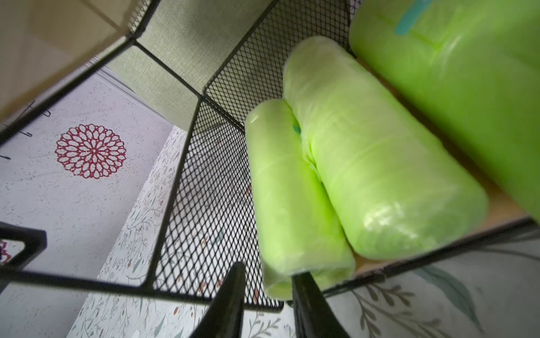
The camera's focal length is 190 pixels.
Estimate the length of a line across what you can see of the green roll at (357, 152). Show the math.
Actual size ≈ 14.1 cm
Edge pixels: (283, 70), (442, 245)
Size in pixels = √((442 − 283)² + (245 − 70)²) = 236 px
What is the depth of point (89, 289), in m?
0.066
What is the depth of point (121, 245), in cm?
49.8
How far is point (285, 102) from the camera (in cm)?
14.7
